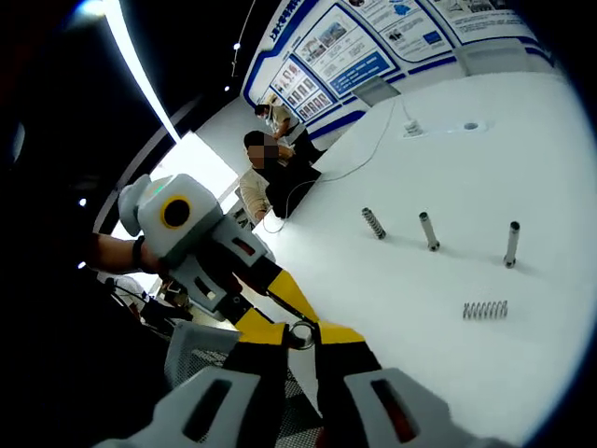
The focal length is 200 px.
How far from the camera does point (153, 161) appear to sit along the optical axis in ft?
10.853

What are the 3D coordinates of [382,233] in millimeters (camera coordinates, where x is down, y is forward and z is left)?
(4, 293, -127)

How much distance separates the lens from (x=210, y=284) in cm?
14.4

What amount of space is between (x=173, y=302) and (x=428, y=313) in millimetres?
4174

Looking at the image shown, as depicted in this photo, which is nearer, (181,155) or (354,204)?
(354,204)

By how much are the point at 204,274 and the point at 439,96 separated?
882 mm

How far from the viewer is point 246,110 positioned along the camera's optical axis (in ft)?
13.411

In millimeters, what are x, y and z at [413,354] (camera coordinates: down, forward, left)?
(125, 148, -114)

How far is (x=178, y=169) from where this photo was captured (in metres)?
3.623

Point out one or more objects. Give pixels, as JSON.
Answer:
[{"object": "dark band", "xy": [137, 251]}]

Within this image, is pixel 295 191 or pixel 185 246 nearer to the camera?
pixel 185 246

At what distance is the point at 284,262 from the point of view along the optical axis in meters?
0.455

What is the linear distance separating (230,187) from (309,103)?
8.143ft

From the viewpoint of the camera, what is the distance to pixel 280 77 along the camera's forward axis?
2.666m

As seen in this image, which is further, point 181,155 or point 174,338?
point 181,155

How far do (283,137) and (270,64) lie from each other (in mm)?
1691

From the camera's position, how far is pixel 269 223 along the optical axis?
0.735m

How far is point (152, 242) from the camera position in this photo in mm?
123
